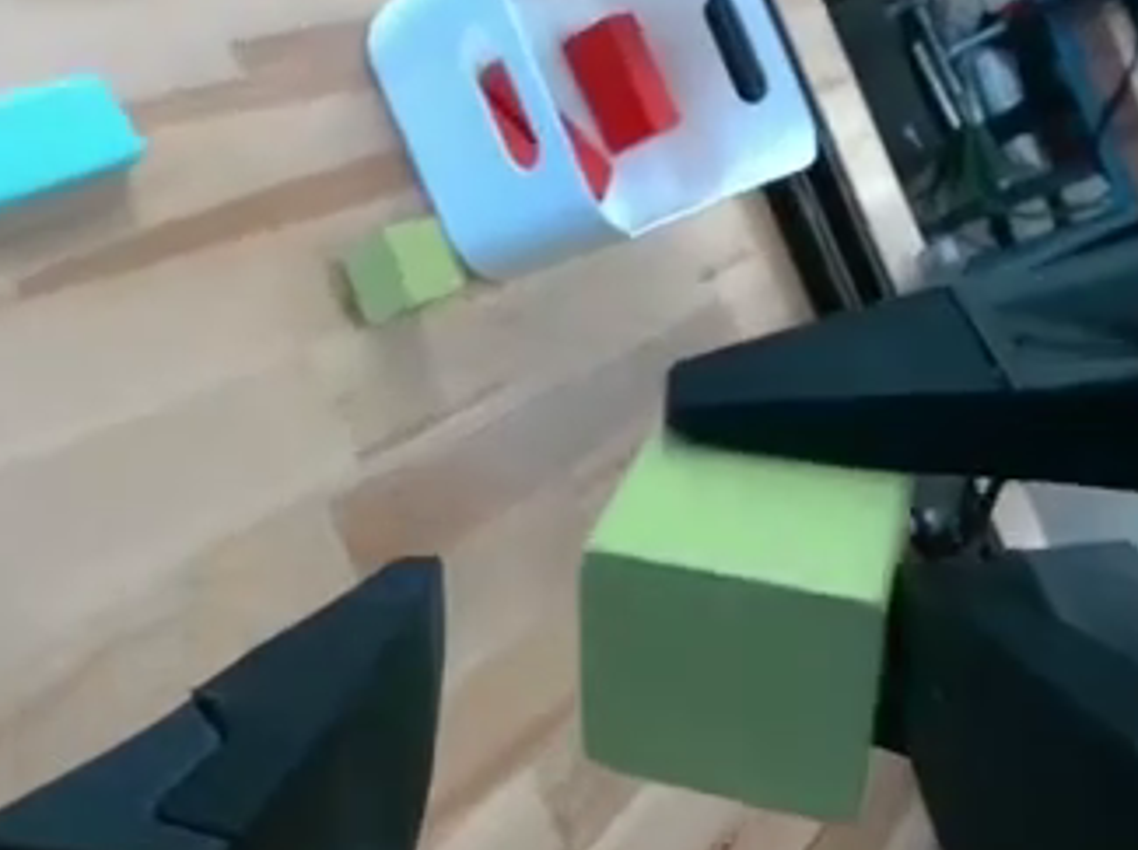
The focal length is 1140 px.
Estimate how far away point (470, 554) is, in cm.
43.1
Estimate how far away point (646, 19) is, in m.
0.560
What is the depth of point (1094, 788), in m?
0.074
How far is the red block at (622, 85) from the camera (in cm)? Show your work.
Actual span: about 5.7 cm
Opposite edges: (595, 26), (646, 137)
Span in the image = sqrt((646 - 595)^2 + (137 - 26)^2) = 122 px
Depth = focal length * actual span / span in the image = 1140 * 5.7 / 122 = 53.3 cm
